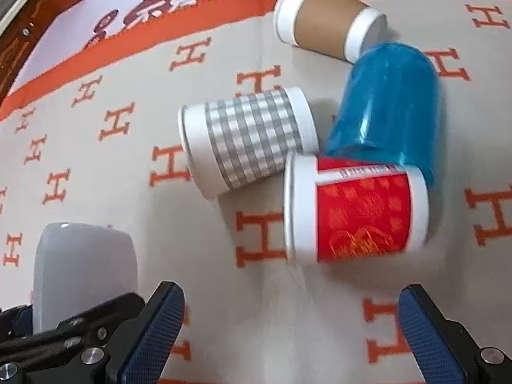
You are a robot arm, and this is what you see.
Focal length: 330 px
The direction the red paper cup @ (345, 208) must move sideways to be horizontally centred in the image is left.
Vertical direction in the photo, the blue plastic cup @ (387, 119) to the brown paper cup @ (316, 17): up.
In image terms, the vertical direction the red paper cup @ (345, 208) must move to reach the brown paper cup @ (316, 17) is up.
Judged by distance to the camera, the red paper cup @ (345, 208) versus the brown paper cup @ (316, 17) is closer.
